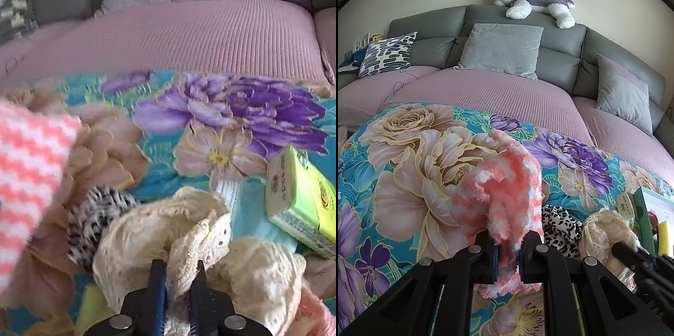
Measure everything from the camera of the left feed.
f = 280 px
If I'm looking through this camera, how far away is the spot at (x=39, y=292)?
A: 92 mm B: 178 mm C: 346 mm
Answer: B
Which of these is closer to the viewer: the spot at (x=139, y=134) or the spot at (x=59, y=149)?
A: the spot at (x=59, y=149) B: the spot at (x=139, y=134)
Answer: A
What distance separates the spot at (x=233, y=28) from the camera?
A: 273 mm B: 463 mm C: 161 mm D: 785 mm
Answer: B
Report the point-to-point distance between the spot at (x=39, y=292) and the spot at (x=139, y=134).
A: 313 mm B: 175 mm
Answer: B
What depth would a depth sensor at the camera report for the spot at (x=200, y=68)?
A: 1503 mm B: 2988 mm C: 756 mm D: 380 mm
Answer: D
